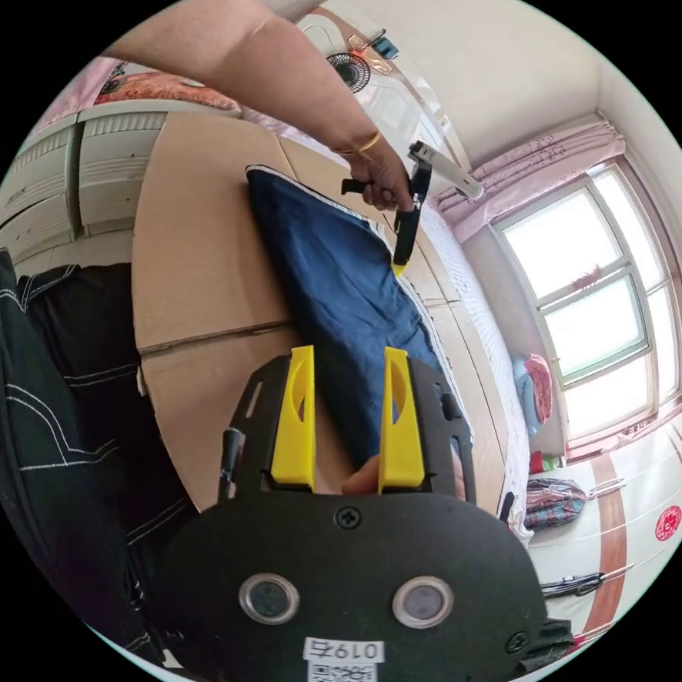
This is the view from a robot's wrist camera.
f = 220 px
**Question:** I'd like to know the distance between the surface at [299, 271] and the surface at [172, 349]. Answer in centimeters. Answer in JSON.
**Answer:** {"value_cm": 20.0}

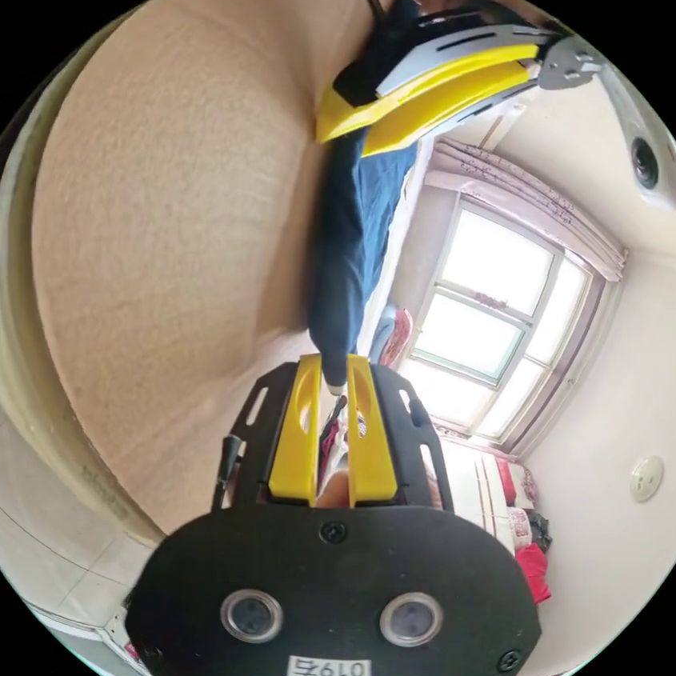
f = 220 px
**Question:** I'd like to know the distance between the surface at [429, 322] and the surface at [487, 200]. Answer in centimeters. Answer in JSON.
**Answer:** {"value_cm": 215.6}

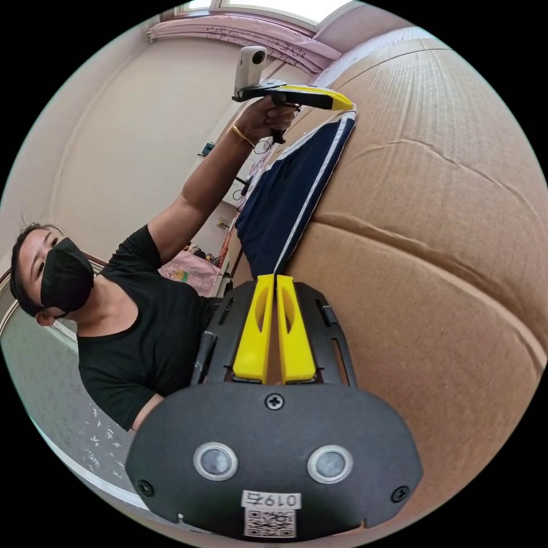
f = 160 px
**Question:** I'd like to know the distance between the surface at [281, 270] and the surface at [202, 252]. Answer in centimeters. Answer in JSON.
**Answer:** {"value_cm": 230.6}

